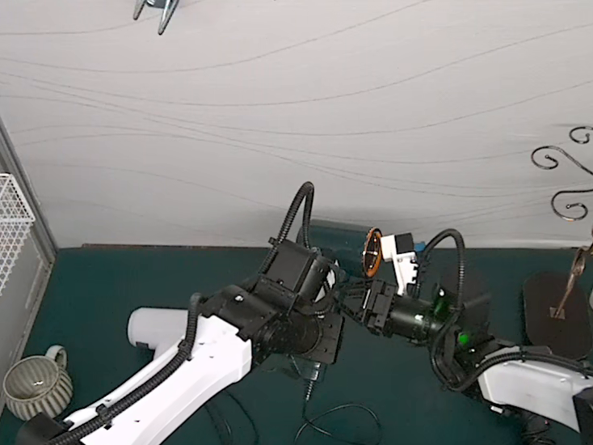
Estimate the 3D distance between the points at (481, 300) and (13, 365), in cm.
74.5
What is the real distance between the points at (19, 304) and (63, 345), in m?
0.212
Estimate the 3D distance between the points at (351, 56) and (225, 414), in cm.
62.1
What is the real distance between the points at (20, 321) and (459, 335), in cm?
86.7
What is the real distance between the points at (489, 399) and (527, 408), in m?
0.061
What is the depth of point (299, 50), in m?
0.939
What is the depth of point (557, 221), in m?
0.850
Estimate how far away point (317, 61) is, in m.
0.952
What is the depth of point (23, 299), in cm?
118.2
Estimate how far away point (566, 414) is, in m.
0.592
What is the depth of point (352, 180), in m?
1.153
